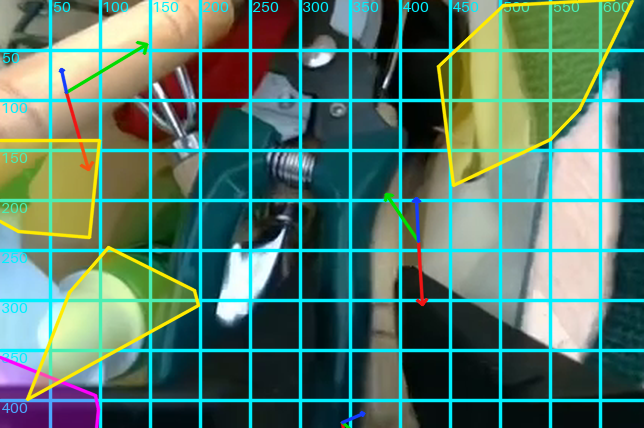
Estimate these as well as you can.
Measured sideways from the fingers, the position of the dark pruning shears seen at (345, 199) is 0.1 cm left.
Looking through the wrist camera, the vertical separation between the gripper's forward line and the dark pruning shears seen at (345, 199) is 1.7 cm up.
